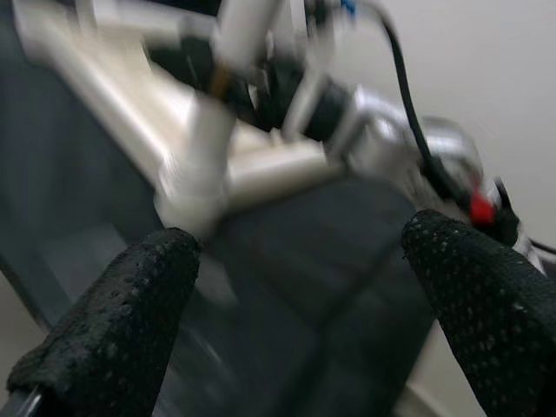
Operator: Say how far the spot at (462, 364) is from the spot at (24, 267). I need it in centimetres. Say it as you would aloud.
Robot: thirty-one centimetres
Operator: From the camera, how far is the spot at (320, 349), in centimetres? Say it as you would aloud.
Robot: thirty centimetres
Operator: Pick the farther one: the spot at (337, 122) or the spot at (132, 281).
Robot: the spot at (337, 122)
